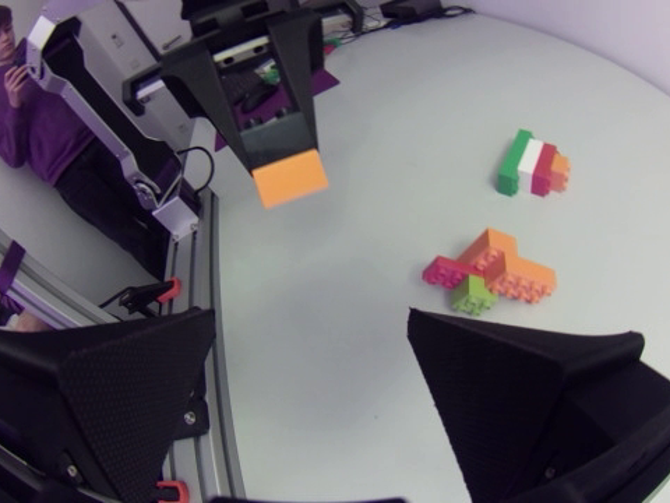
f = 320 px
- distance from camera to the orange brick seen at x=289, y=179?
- It's about 14.0 centimetres away.
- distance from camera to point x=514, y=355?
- It's about 5.6 centimetres away.
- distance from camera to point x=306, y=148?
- It's about 13.8 centimetres away.
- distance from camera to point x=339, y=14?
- It's about 16.4 centimetres away.
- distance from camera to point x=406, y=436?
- It's about 23.2 centimetres away.
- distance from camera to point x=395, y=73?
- It's about 61.0 centimetres away.
